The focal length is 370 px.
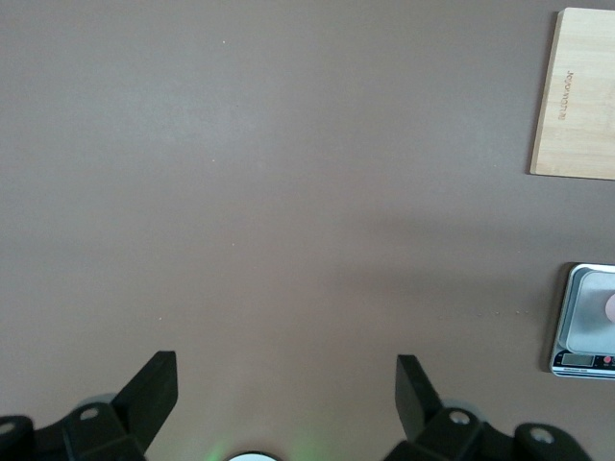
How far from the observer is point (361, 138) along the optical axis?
1.912ft

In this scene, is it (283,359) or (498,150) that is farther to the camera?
(283,359)

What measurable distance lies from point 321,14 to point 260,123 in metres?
0.18

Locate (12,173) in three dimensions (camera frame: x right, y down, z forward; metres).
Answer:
(-0.471, -0.097, 0.584)

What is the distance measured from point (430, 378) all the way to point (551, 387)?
0.22 metres

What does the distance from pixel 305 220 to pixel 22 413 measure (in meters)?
0.61

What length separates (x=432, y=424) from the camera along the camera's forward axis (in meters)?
0.10

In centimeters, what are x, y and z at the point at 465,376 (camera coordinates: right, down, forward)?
(27.7, 25.5, 66.2)

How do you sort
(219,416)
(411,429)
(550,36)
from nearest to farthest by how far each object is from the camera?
1. (411,429)
2. (550,36)
3. (219,416)

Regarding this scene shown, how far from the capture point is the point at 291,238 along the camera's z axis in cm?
61.1

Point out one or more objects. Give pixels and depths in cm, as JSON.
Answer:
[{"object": "table", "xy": [286, 362], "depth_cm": 65.2}, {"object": "board", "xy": [577, 96], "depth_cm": 56.4}]

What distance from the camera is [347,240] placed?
2.011 ft

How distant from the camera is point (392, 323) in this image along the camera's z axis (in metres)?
0.64

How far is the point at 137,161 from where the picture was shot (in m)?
0.58

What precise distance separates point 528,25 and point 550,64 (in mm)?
68

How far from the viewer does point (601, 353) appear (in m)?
0.62

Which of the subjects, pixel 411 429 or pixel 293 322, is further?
pixel 293 322

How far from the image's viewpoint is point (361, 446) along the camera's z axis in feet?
2.25
